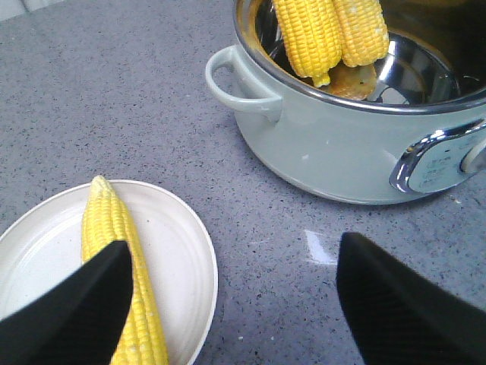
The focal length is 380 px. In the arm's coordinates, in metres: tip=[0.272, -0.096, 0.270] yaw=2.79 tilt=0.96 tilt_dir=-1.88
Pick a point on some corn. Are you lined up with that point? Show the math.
Corn: pixel (307, 22)
Spot straight below the gripper: (245, 353)
Offset right in the image ≈ 0.061 m
Offset up in the image ≈ 0.245 m
Image right, in the arm's axes = (cos(yaw), sin(yaw)) = (cos(2.79), sin(2.79)) = (-0.939, 0.344)
Image up, in the arm's axes = (-sin(yaw), cos(yaw)) = (-0.344, -0.939)
Move = offset right × image right + offset up × image up = 0.061 × (-0.939, 0.344) + 0.245 × (-0.344, -0.939) = (-0.142, -0.209) m
Goal = tip + move = (0.272, -0.096) + (-0.142, -0.209) = (0.130, -0.305) m
Length of the move = √((-0.142)² + (-0.209)²) = 0.253 m
Lined up (within 0.02 m)? 0.253 ≥ 0.02, so no
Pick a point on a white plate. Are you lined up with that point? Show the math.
White plate: pixel (41, 246)
Spot straight below the gripper: (245, 353)
Offset right in the image ≈ -0.178 m
Offset up in the image ≈ 0.086 m
Image right, in the arm's axes = (cos(yaw), sin(yaw)) = (cos(2.79), sin(2.79)) = (-0.939, 0.344)
Image up, in the arm's axes = (-sin(yaw), cos(yaw)) = (-0.344, -0.939)
Move = offset right × image right + offset up × image up = -0.178 × (-0.939, 0.344) + 0.086 × (-0.344, -0.939) = (0.138, -0.142) m
Goal = tip + move = (0.272, -0.096) + (0.138, -0.142) = (0.410, -0.238) m
Length of the move = √(0.138² + (-0.142)²) = 0.198 m
Lined up (within 0.02 m)? 0.198 ≥ 0.02, so no
